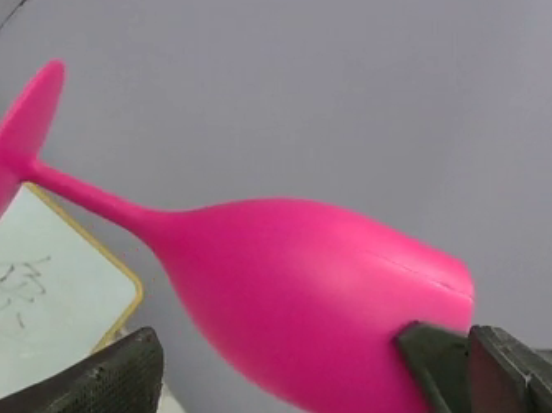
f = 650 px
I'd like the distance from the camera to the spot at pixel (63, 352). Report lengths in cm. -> The spot at pixel (63, 352) is at a depth of 61.1 centimeters.
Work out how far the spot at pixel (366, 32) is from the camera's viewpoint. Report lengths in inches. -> From the viewpoint of this photo, the spot at pixel (366, 32) is 27.5 inches away.
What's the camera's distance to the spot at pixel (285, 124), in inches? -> The z-distance from the camera to the spot at pixel (285, 124) is 29.6 inches.
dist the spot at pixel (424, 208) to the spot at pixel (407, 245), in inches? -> The vector from the spot at pixel (424, 208) to the spot at pixel (407, 245) has a length of 18.9 inches.
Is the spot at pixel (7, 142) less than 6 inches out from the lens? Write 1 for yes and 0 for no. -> 0
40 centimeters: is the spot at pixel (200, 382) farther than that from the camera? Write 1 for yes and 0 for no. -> 1
